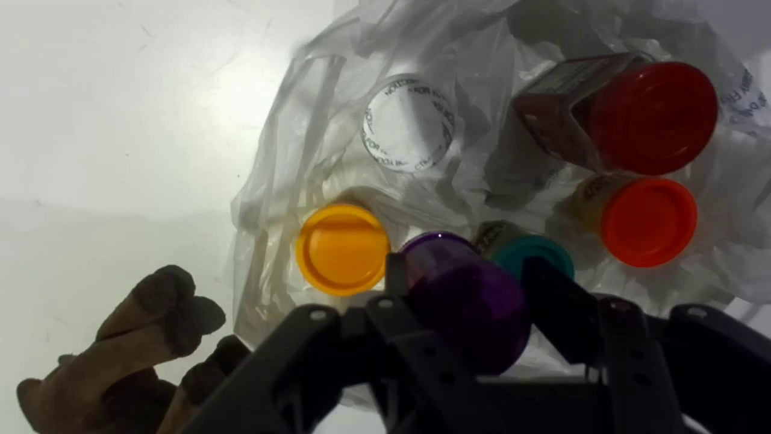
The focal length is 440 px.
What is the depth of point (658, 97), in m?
0.170
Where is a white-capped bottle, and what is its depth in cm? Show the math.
Pixel: (409, 123)
Edges: (367, 105), (449, 148)
Apparent size = √((449 - 367)² + (148 - 105)²) = 93 px
Actual size ≈ 4.0 cm
Depth = focal length × actual size / apparent size = 440 × 4.0 / 93 = 18.9 cm
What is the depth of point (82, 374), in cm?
25.8
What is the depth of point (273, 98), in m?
0.264
